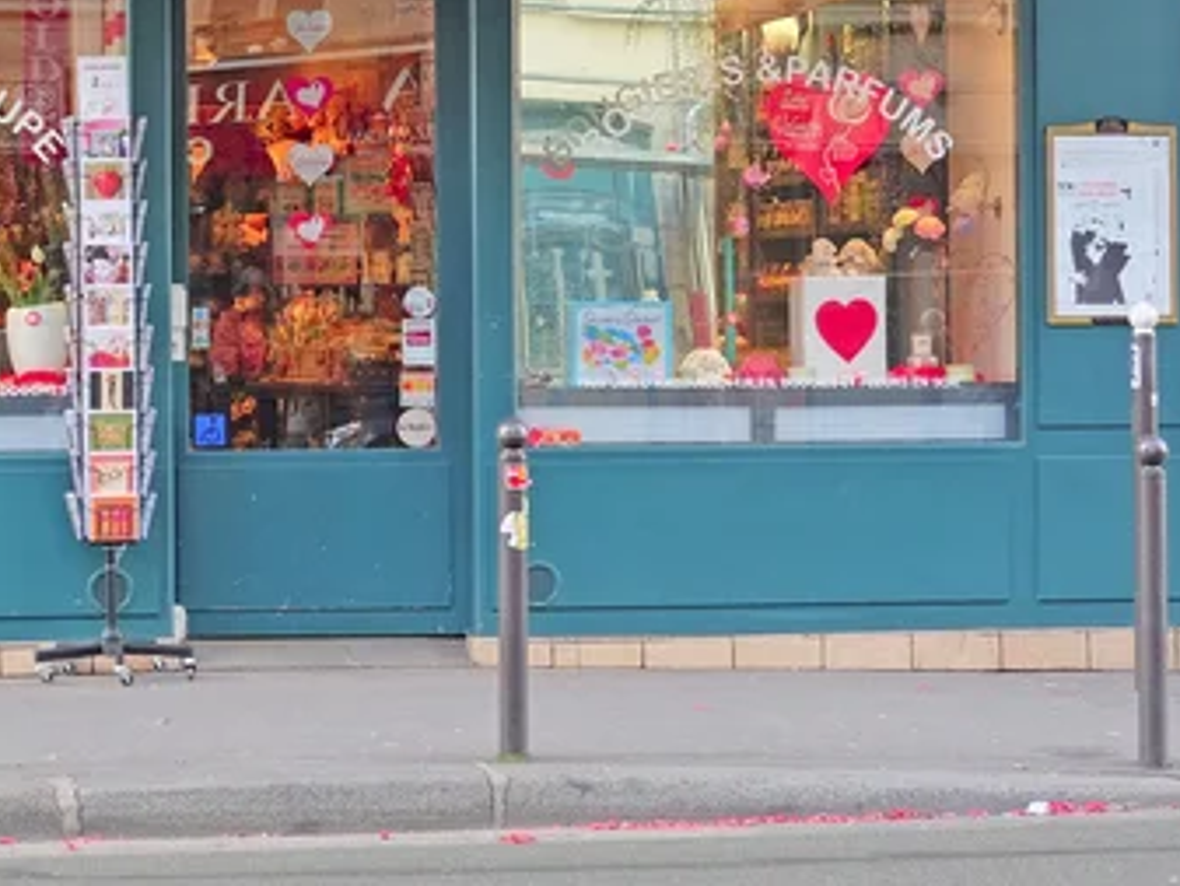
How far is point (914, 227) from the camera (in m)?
10.234
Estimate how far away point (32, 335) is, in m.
9.961
